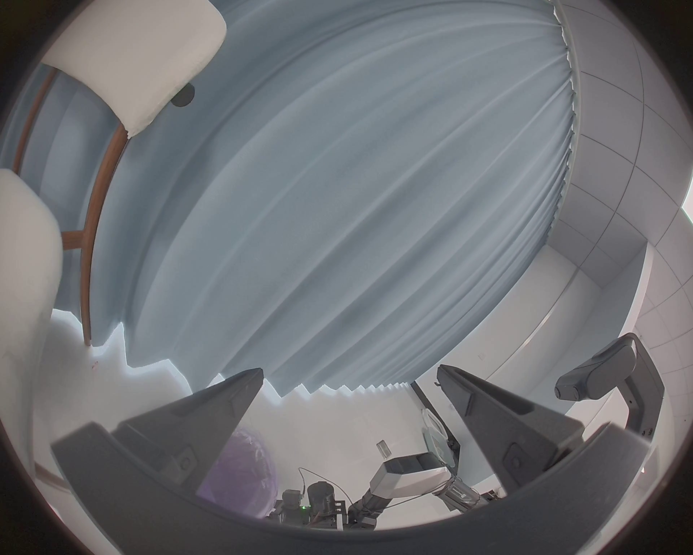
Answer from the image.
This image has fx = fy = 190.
whether the spot at [242, 354] is farther from the viewer than the spot at [484, 296]
Write 1 for yes and 0 for no.
0
Is the gap between the camera and the spot at [418, 351] smaller than 2000 mm? Write 1 for yes and 0 for no.
1
Depth to the spot at [427, 403], please.
In camera coordinates, the spot at [427, 403] has a depth of 2066 mm.
Q: distance between the spot at [325, 166] and the spot at [418, 351]?
The estimated distance from the spot at [418, 351] to the spot at [325, 166] is 1332 mm.
Depth to the spot at [205, 131], please.
In camera coordinates, the spot at [205, 131] has a depth of 217 mm.
The spot at [330, 136] is how far from the camera?
The distance from the camera to the spot at [330, 136] is 295 mm.
how far away is the spot at [325, 166] from the camera in this shot
From where the picture was taken, the spot at [325, 166] is about 329 mm away.
